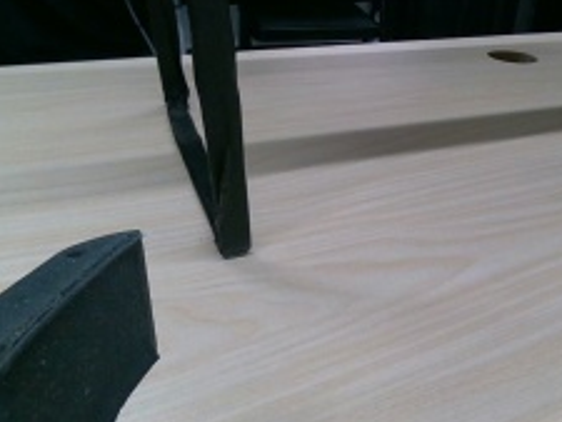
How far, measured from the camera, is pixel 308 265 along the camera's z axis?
223 mm

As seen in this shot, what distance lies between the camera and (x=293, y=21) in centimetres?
167.2

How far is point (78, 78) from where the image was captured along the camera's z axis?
44.9 cm

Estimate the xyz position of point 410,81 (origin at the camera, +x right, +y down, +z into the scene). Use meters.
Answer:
(0.108, -0.108, 0.443)

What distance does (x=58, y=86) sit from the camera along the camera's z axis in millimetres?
432

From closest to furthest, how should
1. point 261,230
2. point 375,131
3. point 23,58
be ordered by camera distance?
point 261,230
point 375,131
point 23,58

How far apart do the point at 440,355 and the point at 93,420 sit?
12.8 centimetres

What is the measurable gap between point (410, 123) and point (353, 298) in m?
0.192

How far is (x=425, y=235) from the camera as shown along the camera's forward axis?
23.9cm

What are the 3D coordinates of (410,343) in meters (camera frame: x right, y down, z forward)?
(0.045, 0.046, 0.181)

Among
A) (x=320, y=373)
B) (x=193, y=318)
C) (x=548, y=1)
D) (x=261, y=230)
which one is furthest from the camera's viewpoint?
(x=548, y=1)

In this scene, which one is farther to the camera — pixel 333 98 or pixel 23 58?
pixel 23 58

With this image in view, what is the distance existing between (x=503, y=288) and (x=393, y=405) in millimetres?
76

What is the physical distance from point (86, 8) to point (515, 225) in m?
2.119

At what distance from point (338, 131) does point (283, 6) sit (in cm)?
160.6

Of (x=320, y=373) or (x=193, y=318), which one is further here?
(x=193, y=318)

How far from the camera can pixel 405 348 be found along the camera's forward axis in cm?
18.0

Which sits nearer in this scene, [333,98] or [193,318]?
[193,318]

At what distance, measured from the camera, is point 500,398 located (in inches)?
6.23

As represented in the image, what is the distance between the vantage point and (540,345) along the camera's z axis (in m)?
0.176

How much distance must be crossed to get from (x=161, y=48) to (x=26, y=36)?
1931 mm

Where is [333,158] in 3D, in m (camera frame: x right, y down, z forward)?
(0.031, -0.030, 0.312)

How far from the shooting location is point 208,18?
17.9 centimetres
